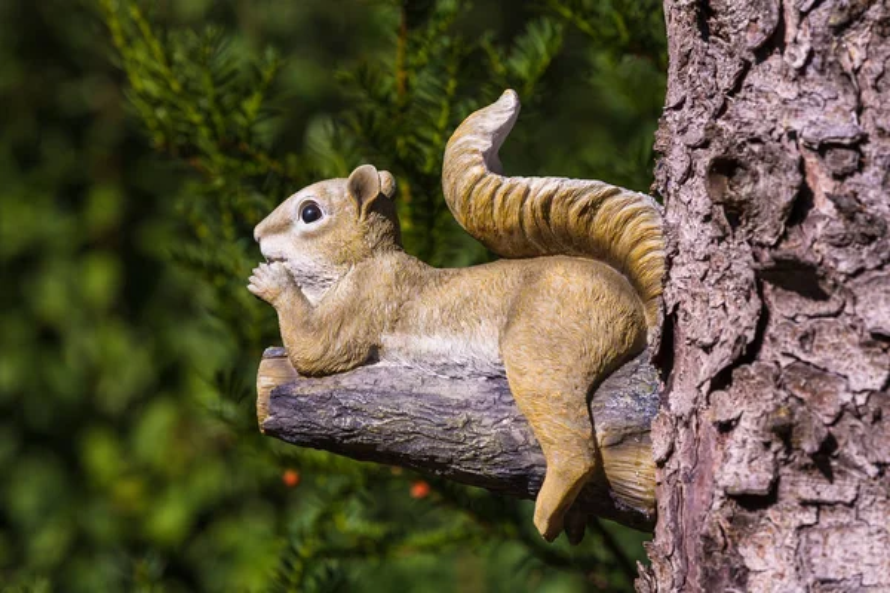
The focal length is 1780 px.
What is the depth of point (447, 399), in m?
0.83
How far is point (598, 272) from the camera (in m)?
0.84
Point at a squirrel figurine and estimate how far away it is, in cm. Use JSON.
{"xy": [475, 309], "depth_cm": 85.3}
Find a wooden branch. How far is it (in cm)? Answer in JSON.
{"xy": [465, 429], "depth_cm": 82.6}
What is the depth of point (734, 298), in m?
0.77
